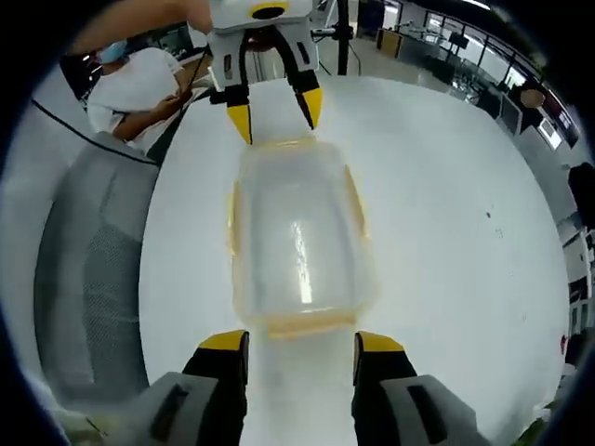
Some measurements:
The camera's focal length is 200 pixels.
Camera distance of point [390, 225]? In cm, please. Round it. 22 centimeters
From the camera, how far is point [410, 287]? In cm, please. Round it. 19 centimeters
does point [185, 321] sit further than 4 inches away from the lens yes
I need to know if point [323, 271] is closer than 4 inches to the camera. no
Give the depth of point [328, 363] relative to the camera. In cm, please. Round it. 17 centimeters
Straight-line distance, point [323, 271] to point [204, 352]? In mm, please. 152 millimeters
